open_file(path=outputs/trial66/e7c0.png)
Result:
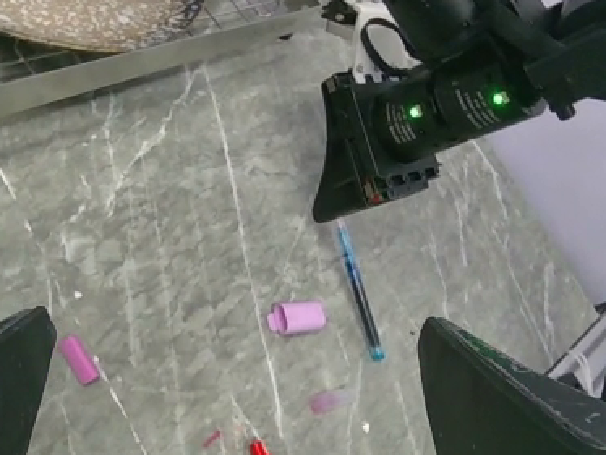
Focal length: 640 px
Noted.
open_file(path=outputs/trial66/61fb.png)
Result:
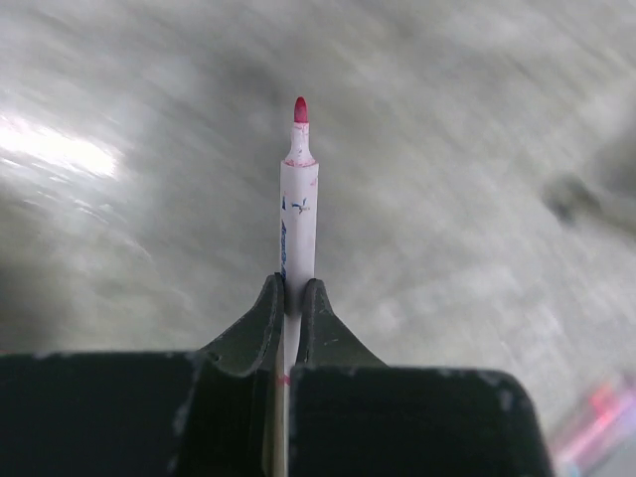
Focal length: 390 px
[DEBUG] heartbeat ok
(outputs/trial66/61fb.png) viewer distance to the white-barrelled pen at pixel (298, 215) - 128 millimeters
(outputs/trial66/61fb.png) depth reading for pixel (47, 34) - 126 millimeters
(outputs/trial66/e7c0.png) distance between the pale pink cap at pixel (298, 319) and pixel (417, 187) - 135 millimeters
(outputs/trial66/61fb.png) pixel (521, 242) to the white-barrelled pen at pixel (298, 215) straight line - 178 millimeters
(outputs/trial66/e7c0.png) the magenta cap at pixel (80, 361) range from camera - 380 millimeters
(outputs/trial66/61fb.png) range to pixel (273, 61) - 152 millimeters
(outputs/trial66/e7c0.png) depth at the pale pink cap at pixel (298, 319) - 484 millimeters
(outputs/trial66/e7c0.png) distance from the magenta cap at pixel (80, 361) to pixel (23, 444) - 268 millimeters
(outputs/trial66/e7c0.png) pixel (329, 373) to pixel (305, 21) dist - 334 millimeters
